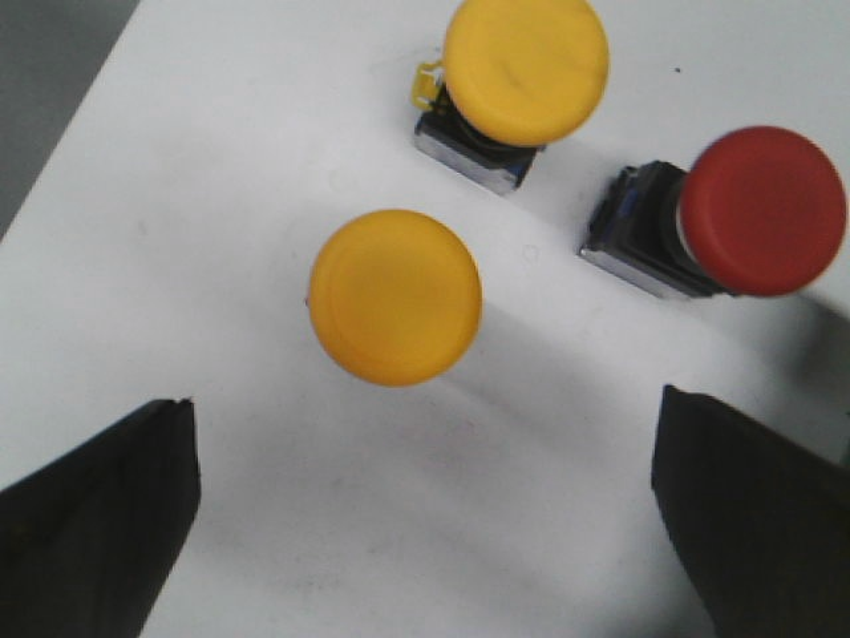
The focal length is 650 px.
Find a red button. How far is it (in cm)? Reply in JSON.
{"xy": [763, 205], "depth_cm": 14.9}
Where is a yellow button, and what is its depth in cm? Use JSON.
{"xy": [393, 282], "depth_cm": 14.1}
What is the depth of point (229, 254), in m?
0.213
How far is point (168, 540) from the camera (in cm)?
10.5
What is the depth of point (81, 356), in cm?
20.9
